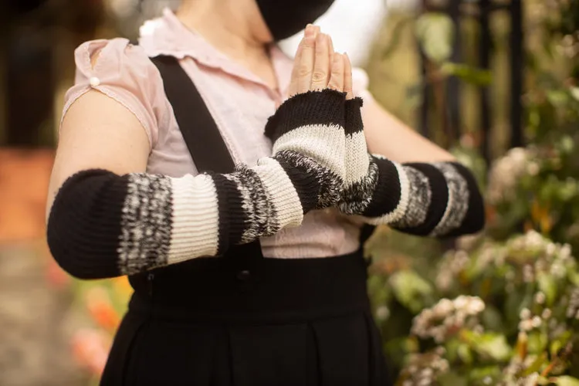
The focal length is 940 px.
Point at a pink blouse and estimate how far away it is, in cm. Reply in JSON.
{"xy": [225, 106], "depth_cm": 109.5}
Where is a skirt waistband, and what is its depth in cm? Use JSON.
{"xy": [254, 291], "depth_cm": 107.6}
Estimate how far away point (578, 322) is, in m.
1.292
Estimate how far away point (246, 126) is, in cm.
109.9
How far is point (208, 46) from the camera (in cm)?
112.5
